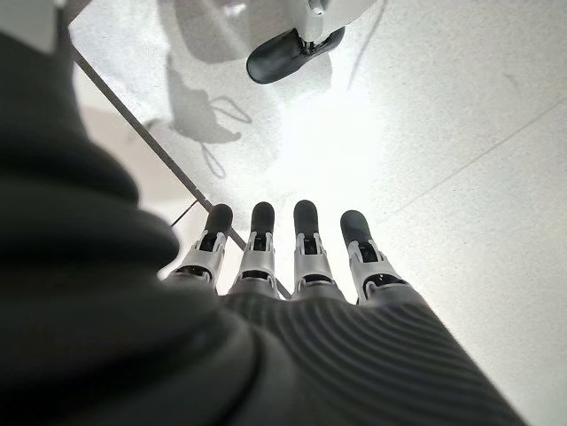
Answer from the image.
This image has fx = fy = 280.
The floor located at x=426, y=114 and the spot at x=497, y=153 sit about seventeen centimetres from each other.
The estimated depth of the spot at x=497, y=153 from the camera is fifty-nine centimetres.
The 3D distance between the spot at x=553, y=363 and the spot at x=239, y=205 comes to eighty-one centimetres.
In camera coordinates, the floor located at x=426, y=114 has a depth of fifty-seven centimetres.
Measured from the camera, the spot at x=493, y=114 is fifty-seven centimetres away.
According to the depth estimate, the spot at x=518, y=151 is fifty-nine centimetres from the camera.
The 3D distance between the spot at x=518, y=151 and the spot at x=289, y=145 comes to forty-seven centimetres.
